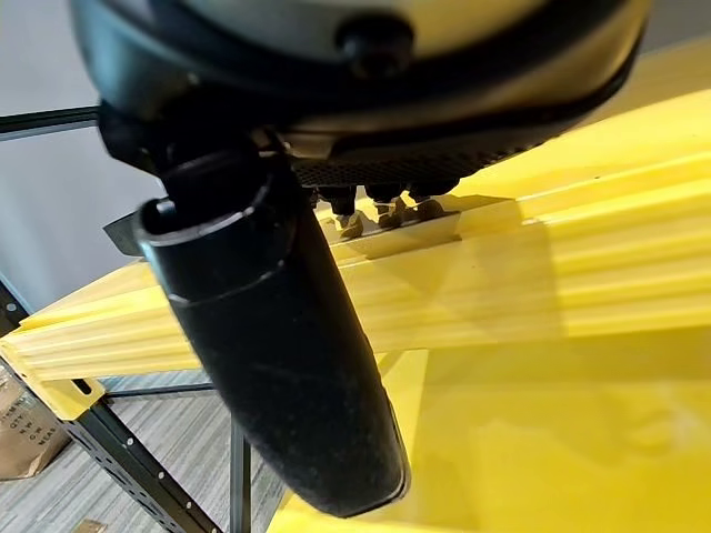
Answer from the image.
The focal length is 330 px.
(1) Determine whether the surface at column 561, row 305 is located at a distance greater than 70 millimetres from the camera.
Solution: Yes
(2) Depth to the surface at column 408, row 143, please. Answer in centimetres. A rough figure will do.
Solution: 6 centimetres
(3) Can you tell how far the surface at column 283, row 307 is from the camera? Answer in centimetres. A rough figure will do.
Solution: 6 centimetres
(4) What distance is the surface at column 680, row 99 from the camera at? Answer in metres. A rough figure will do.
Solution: 0.16 metres
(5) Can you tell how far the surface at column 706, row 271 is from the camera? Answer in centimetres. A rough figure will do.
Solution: 8 centimetres
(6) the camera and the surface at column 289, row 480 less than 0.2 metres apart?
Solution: Yes
